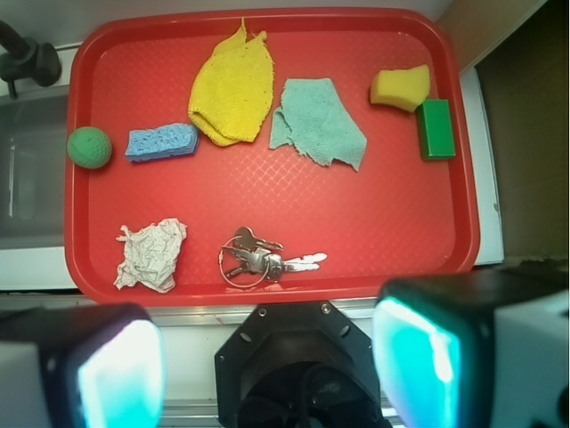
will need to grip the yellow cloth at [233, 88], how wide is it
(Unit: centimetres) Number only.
7.7
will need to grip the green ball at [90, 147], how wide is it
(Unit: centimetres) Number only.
3.9
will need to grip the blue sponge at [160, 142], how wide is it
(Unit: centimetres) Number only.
2.9
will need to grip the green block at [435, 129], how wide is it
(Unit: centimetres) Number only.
3.3
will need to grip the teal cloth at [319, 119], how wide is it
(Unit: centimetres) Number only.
8.9
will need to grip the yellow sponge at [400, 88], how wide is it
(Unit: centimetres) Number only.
3.7
